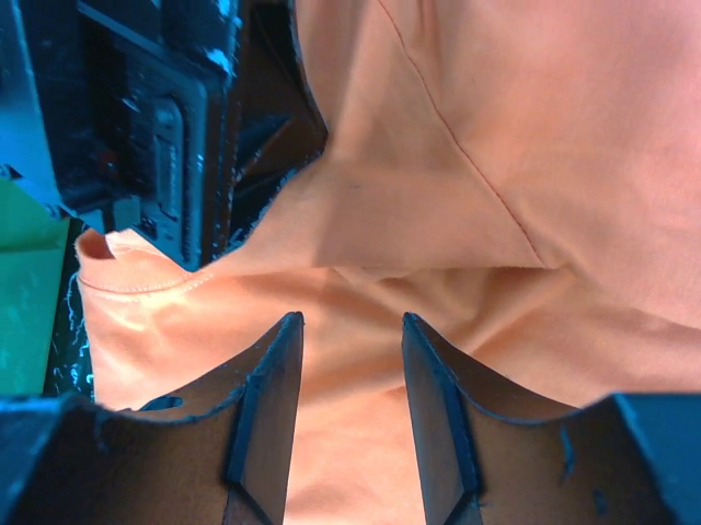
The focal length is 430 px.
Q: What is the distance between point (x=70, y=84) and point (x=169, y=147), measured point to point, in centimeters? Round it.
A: 2 cm
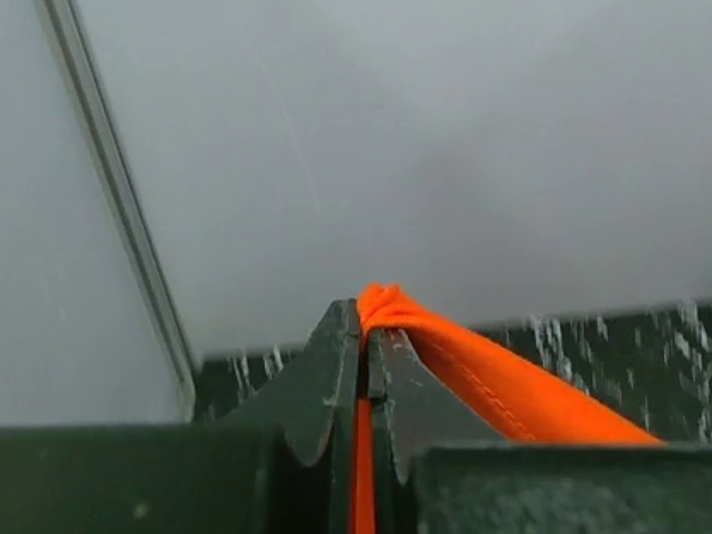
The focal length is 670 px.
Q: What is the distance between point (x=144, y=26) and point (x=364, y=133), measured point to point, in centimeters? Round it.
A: 27 cm
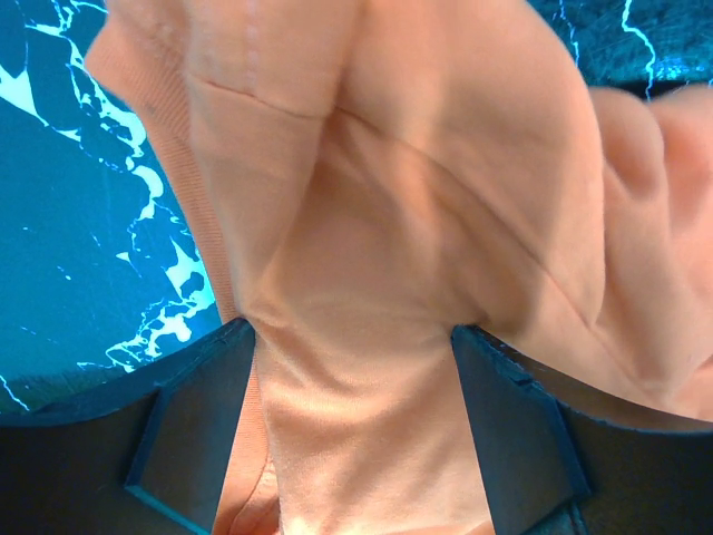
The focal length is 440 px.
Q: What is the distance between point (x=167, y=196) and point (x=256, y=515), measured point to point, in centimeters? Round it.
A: 14 cm
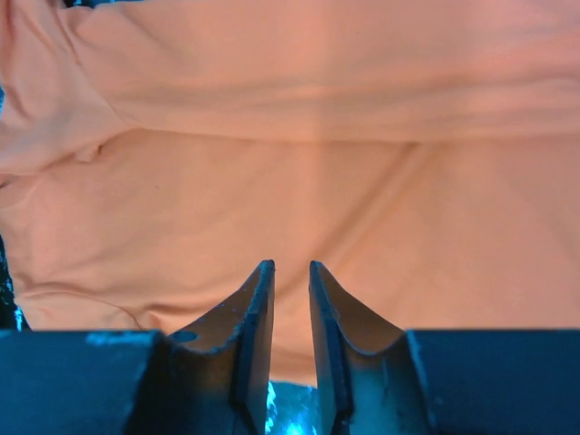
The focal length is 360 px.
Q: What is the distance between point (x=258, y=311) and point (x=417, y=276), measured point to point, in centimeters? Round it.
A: 19 cm
